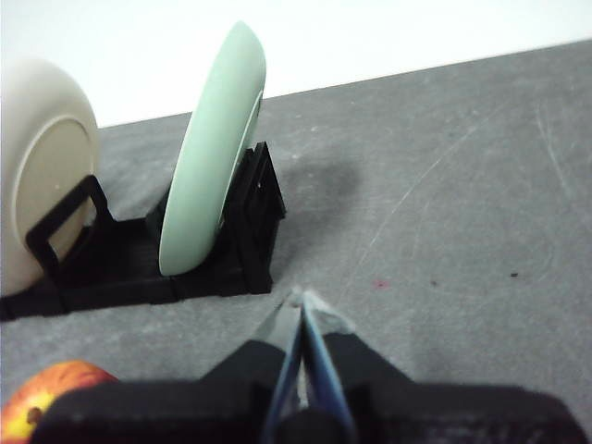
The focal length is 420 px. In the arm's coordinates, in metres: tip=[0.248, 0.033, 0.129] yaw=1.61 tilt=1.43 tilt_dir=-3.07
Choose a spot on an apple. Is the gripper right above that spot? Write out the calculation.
Apple: at (23, 411)
Where the gripper would land: below the picture
Error right in the picture: about -0.150 m
Error up in the picture: about 0.025 m
Picture right, in the arm's axes = (cos(yaw), sin(yaw)) = (cos(1.61), sin(1.61)) = (-0.039, 0.999)
Picture up, in the arm's axes = (-sin(yaw), cos(yaw)) = (-0.999, -0.039)
Move = error right * picture right + error up * picture up = -0.150 * (-0.039, 0.999) + 0.025 * (-0.999, -0.039) = (-0.019, -0.151) m
New position = tip + move = (0.248, 0.033) + (-0.019, -0.151) = (0.229, -0.118) m
Distance to move = sqrt((-0.019)^2 + (-0.151)^2) = 0.152 m
Lined up (within 0.02 m)? 0.152 >= 0.02, so no
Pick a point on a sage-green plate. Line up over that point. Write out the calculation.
Sage-green plate: at (223, 120)
Where the gripper would land: below the picture
Error right in the picture: about -0.044 m
Error up in the picture: about 0.138 m
Picture right, in the arm's axes = (cos(yaw), sin(yaw)) = (cos(1.61), sin(1.61)) = (-0.039, 0.999)
Picture up, in the arm's axes = (-sin(yaw), cos(yaw)) = (-0.999, -0.039)
Move = error right * picture right + error up * picture up = -0.044 * (-0.039, 0.999) + 0.138 * (-0.999, -0.039) = (-0.136, -0.049) m
New position = tip + move = (0.248, 0.033) + (-0.136, -0.049) = (0.112, -0.016) m
Distance to move = sqrt((-0.136)^2 + (-0.049)^2) = 0.145 m
Lined up before moving (within 0.02 m)? 0.145 >= 0.02, so no
